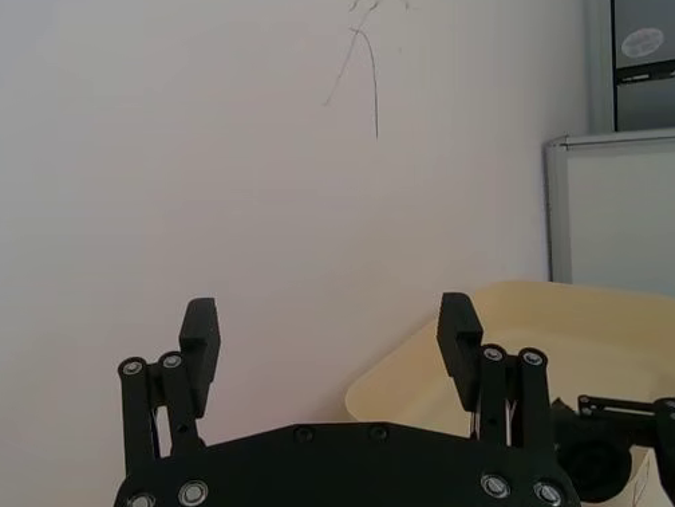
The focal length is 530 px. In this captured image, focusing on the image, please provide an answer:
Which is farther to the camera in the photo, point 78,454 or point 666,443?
point 78,454

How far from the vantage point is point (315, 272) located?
497mm

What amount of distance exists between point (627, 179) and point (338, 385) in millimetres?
591

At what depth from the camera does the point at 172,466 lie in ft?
0.365

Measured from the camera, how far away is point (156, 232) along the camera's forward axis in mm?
359

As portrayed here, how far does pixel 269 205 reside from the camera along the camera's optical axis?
0.447 meters

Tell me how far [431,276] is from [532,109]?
0.368 meters

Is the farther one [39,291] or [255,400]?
[255,400]

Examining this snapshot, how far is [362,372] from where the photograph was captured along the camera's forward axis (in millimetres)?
563

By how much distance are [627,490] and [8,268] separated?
1.362 ft

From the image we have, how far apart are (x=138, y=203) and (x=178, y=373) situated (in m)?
0.228

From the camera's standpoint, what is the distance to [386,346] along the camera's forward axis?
0.592 m

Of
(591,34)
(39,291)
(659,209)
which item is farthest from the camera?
(591,34)

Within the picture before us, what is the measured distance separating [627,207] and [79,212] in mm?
804

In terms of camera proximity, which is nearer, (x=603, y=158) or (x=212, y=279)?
(x=212, y=279)

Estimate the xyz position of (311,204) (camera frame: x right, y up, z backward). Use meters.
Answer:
(-0.025, 0.045, -0.488)

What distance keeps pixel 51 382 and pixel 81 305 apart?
0.157 feet

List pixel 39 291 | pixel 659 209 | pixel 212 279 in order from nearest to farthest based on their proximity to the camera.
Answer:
1. pixel 39 291
2. pixel 212 279
3. pixel 659 209

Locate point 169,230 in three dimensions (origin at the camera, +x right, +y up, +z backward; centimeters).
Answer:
(-11.9, 1.7, -36.8)

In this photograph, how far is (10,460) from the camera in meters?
0.288

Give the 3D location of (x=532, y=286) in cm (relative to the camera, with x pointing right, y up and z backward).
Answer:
(25.9, -4.4, -71.5)

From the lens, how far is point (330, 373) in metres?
0.521

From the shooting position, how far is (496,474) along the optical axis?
11.2cm
